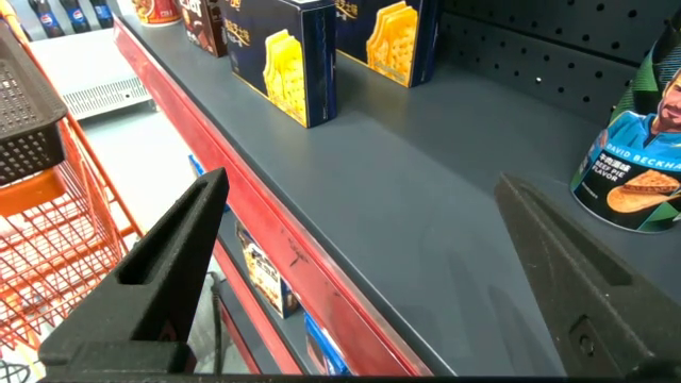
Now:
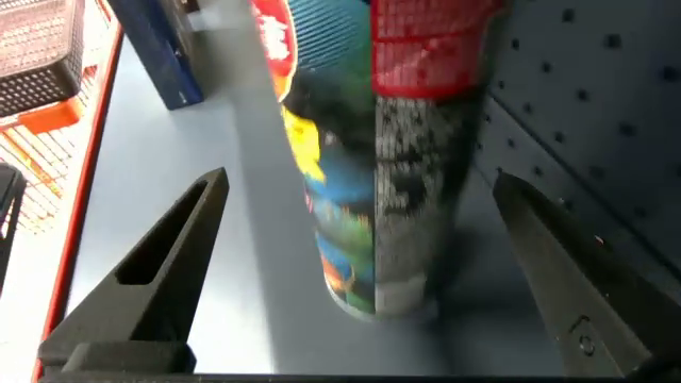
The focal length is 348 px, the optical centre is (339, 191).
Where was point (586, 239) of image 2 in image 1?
on the gripper
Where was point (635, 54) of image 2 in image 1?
out of view
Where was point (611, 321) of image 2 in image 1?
on the gripper
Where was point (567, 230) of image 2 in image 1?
on the gripper
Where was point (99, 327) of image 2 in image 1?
on the gripper
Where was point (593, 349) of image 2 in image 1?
on the gripper
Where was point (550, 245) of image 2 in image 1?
on the gripper
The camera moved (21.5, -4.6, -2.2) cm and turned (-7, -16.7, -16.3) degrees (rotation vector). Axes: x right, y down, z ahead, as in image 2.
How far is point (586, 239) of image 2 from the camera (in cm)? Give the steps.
Same point in image 1: it moves with the camera, so can't triangulate
Depth by eye ≈ 8.6 cm
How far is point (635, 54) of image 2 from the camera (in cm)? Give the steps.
Same point in image 1: out of view, so can't triangulate
Depth by eye ≈ 12.0 cm
